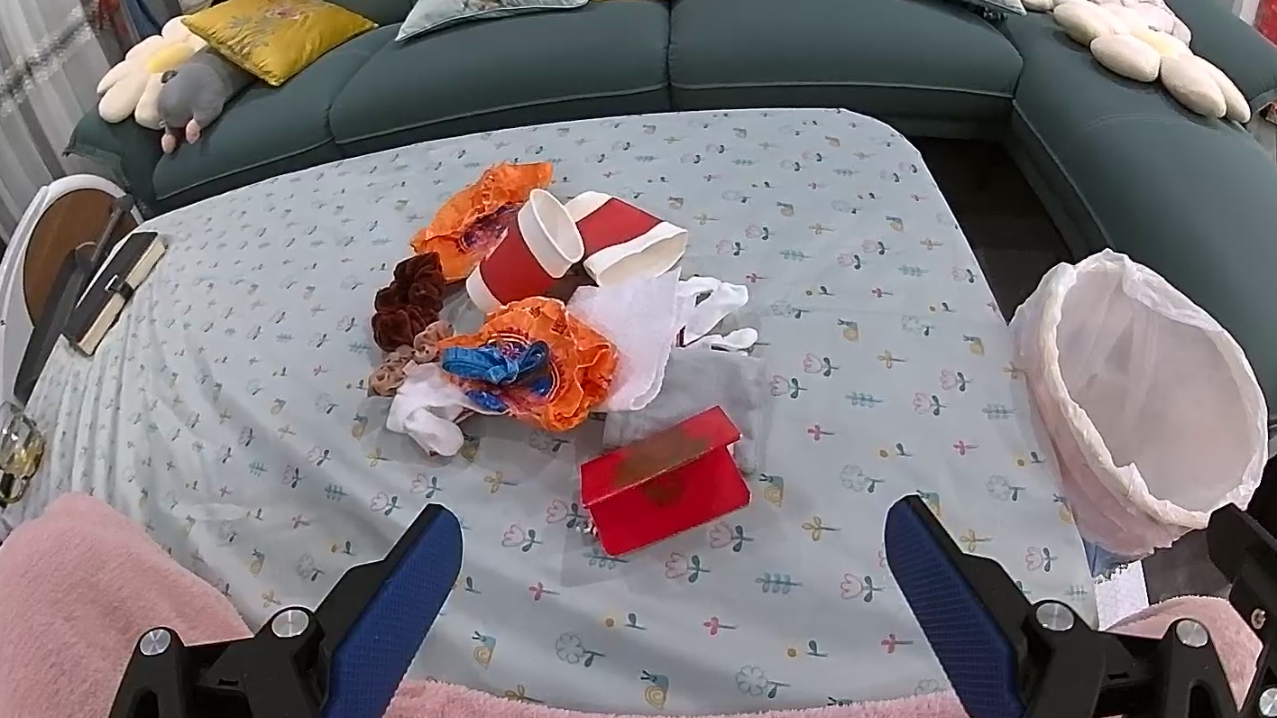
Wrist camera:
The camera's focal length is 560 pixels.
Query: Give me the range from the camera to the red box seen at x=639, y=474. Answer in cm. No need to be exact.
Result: Approx. 29 centimeters
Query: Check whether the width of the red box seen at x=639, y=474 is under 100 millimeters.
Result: Yes
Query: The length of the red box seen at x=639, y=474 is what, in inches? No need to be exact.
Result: Approx. 4 inches
